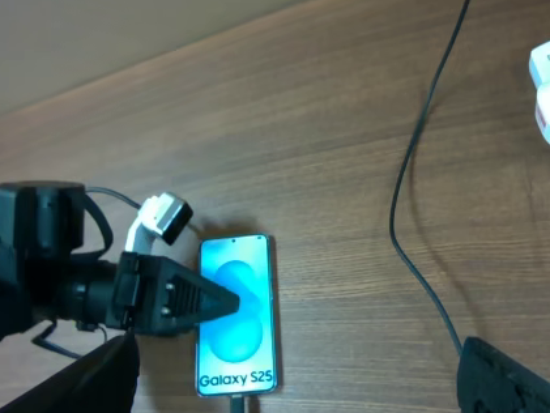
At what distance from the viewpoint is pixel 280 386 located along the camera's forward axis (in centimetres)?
36.6

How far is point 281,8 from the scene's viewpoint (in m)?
0.556

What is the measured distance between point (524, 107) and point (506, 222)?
0.359 ft

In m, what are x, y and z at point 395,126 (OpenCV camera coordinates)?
(0.119, -0.079, 0.412)

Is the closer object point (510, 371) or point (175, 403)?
point (510, 371)

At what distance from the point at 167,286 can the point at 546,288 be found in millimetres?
298

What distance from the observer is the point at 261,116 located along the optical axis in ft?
1.628

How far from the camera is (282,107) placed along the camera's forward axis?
0.487 meters

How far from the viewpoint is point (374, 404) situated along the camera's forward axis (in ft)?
1.072

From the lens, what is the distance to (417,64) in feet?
1.402

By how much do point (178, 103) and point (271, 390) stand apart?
1.258ft

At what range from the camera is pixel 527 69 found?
1.221ft

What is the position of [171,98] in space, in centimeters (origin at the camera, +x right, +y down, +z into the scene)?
(-14.0, -14.7, 58.4)

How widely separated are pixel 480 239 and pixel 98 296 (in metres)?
0.322

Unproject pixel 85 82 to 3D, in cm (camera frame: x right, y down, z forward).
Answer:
(-30.6, -20.0, 69.9)

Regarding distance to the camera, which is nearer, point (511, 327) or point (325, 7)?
point (511, 327)

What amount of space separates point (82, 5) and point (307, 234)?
43.6cm

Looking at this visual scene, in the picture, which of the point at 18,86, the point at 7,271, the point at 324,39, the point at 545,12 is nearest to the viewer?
the point at 7,271

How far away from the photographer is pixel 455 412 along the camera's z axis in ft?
0.983

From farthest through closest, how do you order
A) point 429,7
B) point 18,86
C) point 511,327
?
point 18,86 → point 429,7 → point 511,327

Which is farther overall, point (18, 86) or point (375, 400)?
point (18, 86)

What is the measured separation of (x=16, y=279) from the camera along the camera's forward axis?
0.352 metres

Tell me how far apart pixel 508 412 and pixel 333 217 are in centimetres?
33.5
